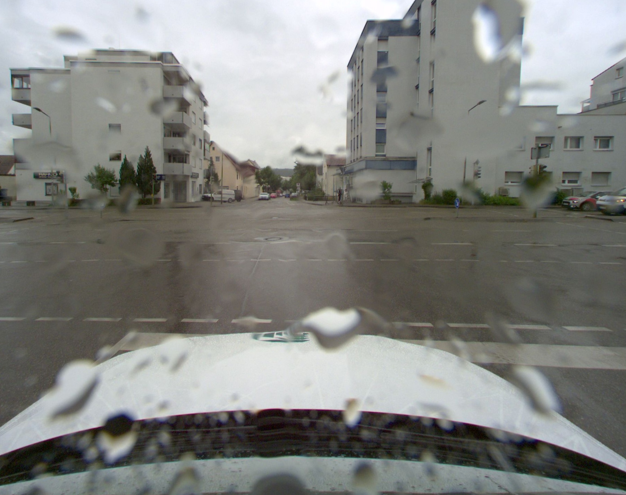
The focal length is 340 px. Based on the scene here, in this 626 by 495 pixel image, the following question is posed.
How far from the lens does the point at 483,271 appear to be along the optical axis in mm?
8183

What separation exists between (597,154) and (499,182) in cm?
908

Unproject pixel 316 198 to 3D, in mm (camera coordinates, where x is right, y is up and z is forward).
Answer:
(540, 10989, 75130)

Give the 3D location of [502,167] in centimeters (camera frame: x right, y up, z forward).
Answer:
(1766, 756, 3332)

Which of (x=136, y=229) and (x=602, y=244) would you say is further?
(x=136, y=229)

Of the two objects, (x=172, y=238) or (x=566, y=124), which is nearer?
(x=172, y=238)

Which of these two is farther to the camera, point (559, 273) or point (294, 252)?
point (294, 252)

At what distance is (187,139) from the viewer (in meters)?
35.2

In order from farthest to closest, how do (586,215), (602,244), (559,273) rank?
(586,215) → (602,244) → (559,273)

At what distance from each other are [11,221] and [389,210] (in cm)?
2525

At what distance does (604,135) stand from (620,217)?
18.4m

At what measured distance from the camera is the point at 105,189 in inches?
1202

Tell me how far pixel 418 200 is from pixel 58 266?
34075 millimetres

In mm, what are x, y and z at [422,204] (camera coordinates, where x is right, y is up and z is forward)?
(9750, 3963, 31781)

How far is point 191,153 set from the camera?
38.3m

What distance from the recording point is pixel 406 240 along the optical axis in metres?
13.4

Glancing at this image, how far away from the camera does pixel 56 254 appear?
1010 centimetres

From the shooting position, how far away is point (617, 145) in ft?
110

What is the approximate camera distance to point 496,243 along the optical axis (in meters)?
13.3

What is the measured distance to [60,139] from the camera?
33669mm

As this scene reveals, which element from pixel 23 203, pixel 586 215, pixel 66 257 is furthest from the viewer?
pixel 23 203

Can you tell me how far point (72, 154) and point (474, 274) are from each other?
4181 centimetres

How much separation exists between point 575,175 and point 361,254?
33916mm
